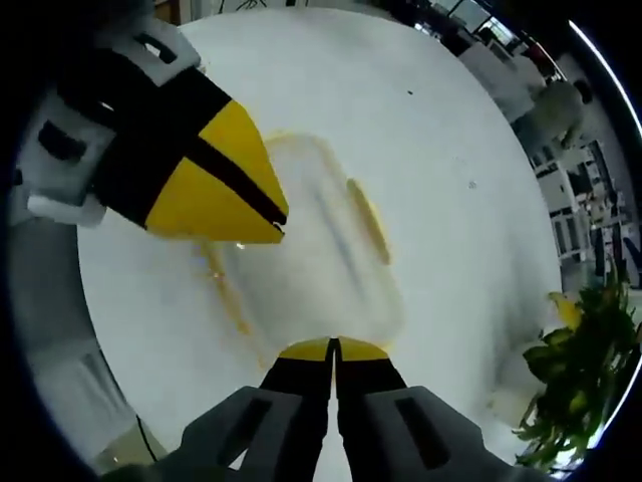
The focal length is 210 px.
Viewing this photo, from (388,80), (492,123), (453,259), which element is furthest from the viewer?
(492,123)

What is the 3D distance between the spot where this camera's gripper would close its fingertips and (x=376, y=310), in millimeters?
97

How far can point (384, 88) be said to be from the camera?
0.291 meters

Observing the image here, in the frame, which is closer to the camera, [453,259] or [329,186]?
[329,186]

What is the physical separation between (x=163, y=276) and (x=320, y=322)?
0.166 metres

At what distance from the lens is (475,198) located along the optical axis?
0.302m

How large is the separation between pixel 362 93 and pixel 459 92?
0.386 meters

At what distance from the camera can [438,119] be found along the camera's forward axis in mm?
317

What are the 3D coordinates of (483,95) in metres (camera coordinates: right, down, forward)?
(0.562, -0.544, 0.476)

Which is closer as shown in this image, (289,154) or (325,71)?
(289,154)

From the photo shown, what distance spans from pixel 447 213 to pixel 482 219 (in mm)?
97

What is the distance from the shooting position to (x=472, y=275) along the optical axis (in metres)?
0.268

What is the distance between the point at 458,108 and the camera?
1.189 feet

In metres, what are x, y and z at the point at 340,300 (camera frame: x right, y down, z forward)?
(0.011, 0.056, 0.207)

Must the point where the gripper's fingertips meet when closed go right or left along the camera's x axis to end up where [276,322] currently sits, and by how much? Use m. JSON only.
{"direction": "left", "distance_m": 0.061}

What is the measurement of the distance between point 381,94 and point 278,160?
224mm

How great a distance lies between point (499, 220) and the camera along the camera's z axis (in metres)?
0.318

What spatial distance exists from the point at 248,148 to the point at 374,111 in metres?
0.277

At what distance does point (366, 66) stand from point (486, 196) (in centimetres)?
33.5

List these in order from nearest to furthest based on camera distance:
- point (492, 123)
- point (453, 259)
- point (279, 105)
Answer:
point (279, 105) → point (453, 259) → point (492, 123)

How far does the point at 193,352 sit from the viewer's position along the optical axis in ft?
0.511

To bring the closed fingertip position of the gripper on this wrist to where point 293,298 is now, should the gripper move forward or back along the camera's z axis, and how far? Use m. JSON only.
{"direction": "forward", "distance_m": 0.067}

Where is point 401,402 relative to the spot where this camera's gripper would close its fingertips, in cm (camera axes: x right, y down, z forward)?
(1.2, -0.5, -7.7)

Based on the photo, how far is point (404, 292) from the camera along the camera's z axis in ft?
0.749

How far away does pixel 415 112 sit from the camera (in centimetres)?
29.9

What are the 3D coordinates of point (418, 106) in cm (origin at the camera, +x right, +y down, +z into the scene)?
(16.4, -25.3, 30.6)

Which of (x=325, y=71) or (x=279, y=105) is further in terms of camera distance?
(x=325, y=71)
